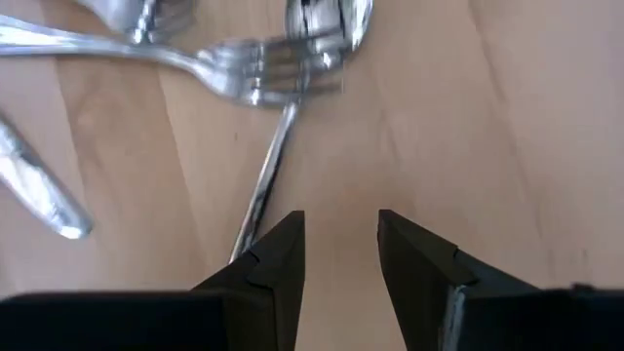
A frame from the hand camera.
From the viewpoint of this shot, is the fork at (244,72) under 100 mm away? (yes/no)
No
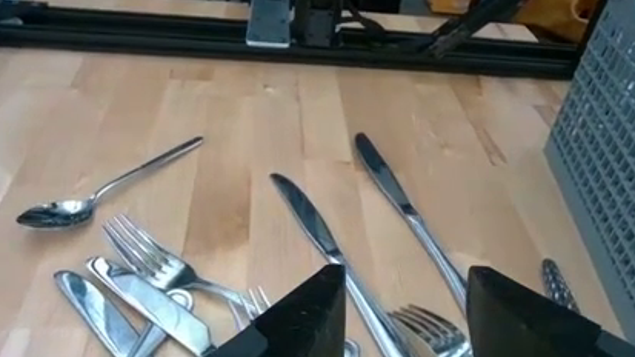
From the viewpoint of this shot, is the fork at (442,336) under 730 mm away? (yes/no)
Yes
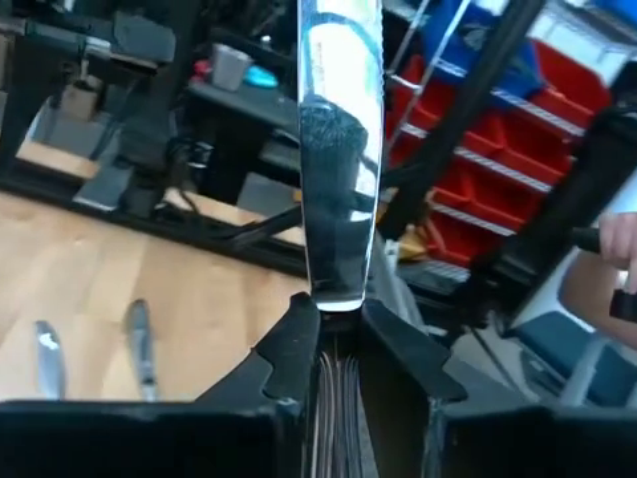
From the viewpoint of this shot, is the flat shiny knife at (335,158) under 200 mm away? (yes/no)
Yes
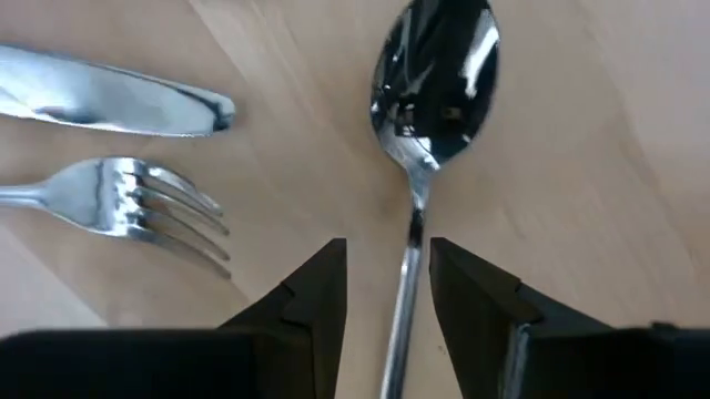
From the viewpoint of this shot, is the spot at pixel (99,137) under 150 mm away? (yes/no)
Yes
